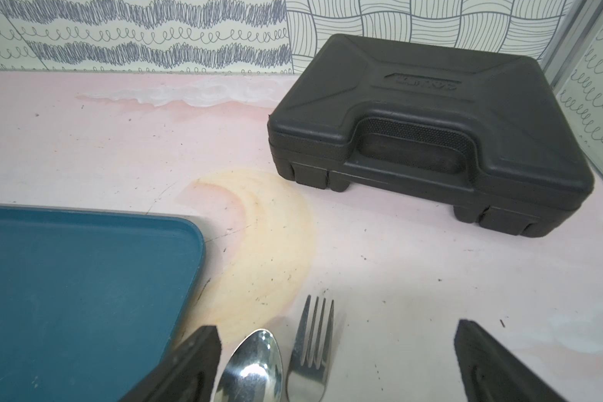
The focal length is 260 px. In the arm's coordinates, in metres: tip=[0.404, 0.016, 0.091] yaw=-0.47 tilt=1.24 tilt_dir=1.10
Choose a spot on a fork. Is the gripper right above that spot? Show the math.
Fork: at (312, 347)
Spot straight below the gripper: (334, 381)
Gap right in the image ≈ -0.014 m
Gap up in the image ≈ 0.016 m
Image right, in the arm's axes = (cos(yaw), sin(yaw)) = (cos(-0.47), sin(-0.47)) = (0.892, -0.453)
Image up, in the arm's axes = (-sin(yaw), cos(yaw)) = (0.453, 0.892)
Move = gap right × image right + gap up × image up = -0.014 × (0.892, -0.453) + 0.016 × (0.453, 0.892) = (-0.005, 0.021) m
Goal = tip + move = (0.404, 0.016) + (-0.005, 0.021) = (0.399, 0.037) m
Length of the move = √((-0.005)² + 0.021²) = 0.022 m
Lined up (within 0.02 m)? 0.022 ≥ 0.02, so no
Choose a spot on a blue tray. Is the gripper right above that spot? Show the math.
Blue tray: at (89, 284)
Spot straight below the gripper: (334, 381)
Gap right in the image ≈ -0.174 m
Gap up in the image ≈ 0.051 m
Image right, in the arm's axes = (cos(yaw), sin(yaw)) = (cos(-0.47), sin(-0.47)) = (0.892, -0.453)
Image up, in the arm's axes = (-sin(yaw), cos(yaw)) = (0.453, 0.892)
Move = gap right × image right + gap up × image up = -0.174 × (0.892, -0.453) + 0.051 × (0.453, 0.892) = (-0.132, 0.124) m
Goal = tip + move = (0.404, 0.016) + (-0.132, 0.124) = (0.272, 0.140) m
Length of the move = √((-0.132)² + 0.124²) = 0.181 m
Lined up (within 0.02 m)? 0.181 ≥ 0.02, so no
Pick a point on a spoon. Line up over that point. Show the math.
Spoon: at (248, 374)
Spot straight below the gripper: (334, 381)
Gap right in the image ≈ -0.045 m
Gap up in the image ≈ 0.000 m
Image right, in the arm's axes = (cos(yaw), sin(yaw)) = (cos(-0.47), sin(-0.47)) = (0.892, -0.453)
Image up, in the arm's axes = (-sin(yaw), cos(yaw)) = (0.453, 0.892)
Move = gap right × image right + gap up × image up = -0.045 × (0.892, -0.453) + 0.000 × (0.453, 0.892) = (-0.040, 0.020) m
Goal = tip + move = (0.404, 0.016) + (-0.040, 0.020) = (0.364, 0.036) m
Length of the move = √((-0.040)² + 0.020²) = 0.045 m
Lined up before the move (within 0.02 m)? 0.045 ≥ 0.02, so no
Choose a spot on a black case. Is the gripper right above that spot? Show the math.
Black case: at (429, 124)
Spot straight below the gripper: (334, 381)
Gap right in the image ≈ 0.075 m
Gap up in the image ≈ 0.153 m
Image right, in the arm's axes = (cos(yaw), sin(yaw)) = (cos(-0.47), sin(-0.47)) = (0.892, -0.453)
Image up, in the arm's axes = (-sin(yaw), cos(yaw)) = (0.453, 0.892)
Move = gap right × image right + gap up × image up = 0.075 × (0.892, -0.453) + 0.153 × (0.453, 0.892) = (0.136, 0.103) m
Goal = tip + move = (0.404, 0.016) + (0.136, 0.103) = (0.540, 0.119) m
Length of the move = √(0.136² + 0.103²) = 0.171 m
Lined up (within 0.02 m)? 0.171 ≥ 0.02, so no
